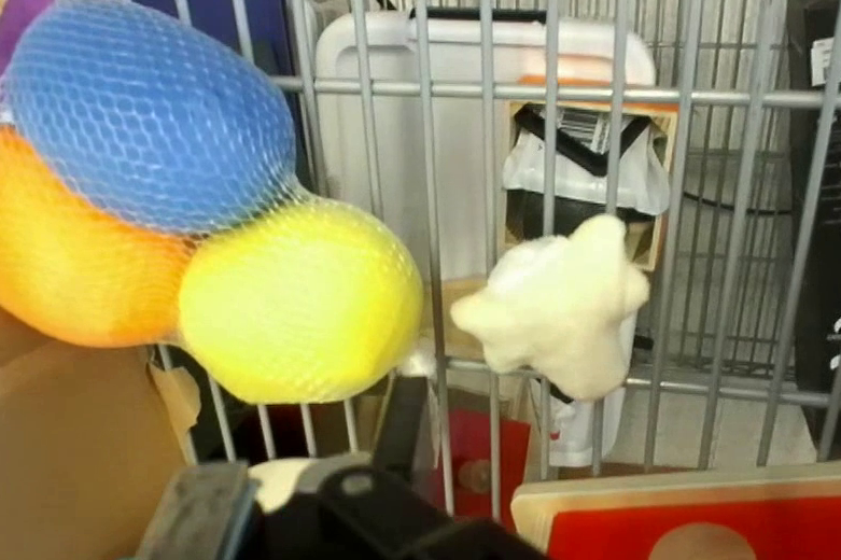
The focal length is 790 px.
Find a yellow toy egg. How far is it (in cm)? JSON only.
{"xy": [303, 295], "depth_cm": 23.9}
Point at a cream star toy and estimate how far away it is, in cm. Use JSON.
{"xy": [556, 301], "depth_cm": 24.2}
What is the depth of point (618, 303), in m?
0.248
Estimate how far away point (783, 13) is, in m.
0.755
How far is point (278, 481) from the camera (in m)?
0.314
